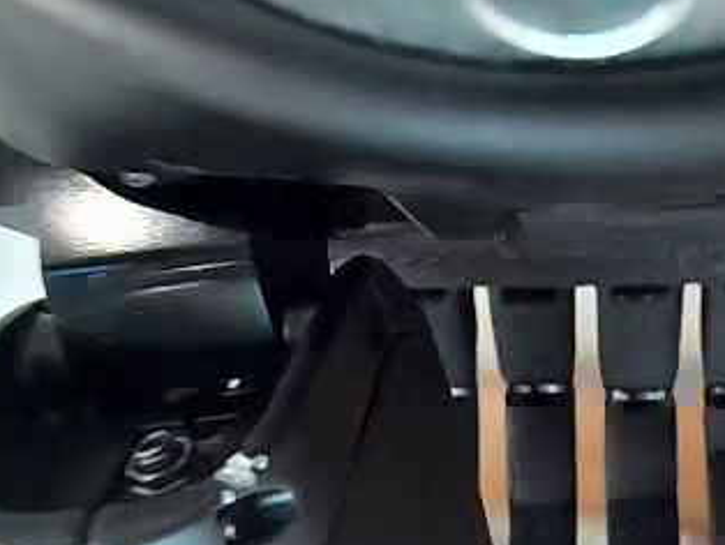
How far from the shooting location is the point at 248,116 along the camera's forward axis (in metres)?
0.05

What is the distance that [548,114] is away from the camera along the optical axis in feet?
0.16

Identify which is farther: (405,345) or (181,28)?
(405,345)

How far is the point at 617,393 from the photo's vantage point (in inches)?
5.64

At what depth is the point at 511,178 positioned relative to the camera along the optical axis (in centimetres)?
5.4

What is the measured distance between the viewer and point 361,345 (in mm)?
67

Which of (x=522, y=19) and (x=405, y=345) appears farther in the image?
(x=405, y=345)

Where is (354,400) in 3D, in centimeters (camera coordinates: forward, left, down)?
(6.3, 0.1, 1.1)

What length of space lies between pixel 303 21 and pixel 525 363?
4.10 inches

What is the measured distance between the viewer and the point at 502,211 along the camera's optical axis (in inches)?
2.44

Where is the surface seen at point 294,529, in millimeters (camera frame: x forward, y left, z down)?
(52, 5, 19)

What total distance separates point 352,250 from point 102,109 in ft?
0.10

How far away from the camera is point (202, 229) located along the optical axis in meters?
0.07

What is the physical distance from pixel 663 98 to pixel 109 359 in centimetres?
5.3

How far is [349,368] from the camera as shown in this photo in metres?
0.06

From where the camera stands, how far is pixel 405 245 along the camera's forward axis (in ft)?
0.27

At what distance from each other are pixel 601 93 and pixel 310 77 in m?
0.02

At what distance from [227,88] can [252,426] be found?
2.5cm

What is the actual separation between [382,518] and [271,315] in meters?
0.02

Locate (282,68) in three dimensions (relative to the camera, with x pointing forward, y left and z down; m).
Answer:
(0.052, 0.005, -0.014)

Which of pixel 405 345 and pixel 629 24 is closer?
pixel 629 24
